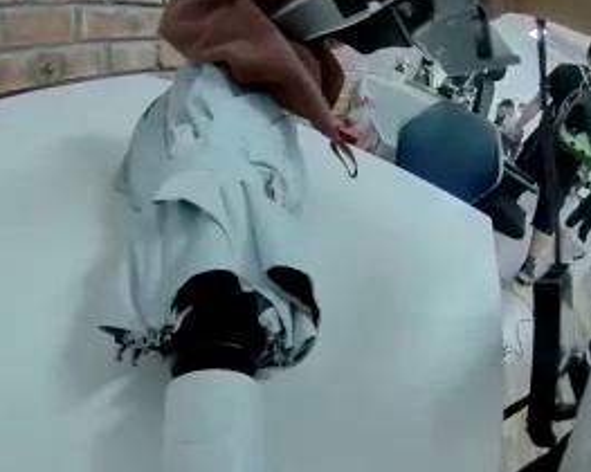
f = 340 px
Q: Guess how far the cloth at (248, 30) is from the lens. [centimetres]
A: 22.3 centimetres.
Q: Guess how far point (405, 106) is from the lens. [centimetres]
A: 196.8 centimetres.
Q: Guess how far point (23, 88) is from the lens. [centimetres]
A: 38.4 centimetres.
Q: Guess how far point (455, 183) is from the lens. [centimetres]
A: 135.8 centimetres.
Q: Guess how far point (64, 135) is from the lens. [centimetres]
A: 29.5 centimetres.
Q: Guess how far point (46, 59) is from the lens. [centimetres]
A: 40.2 centimetres.
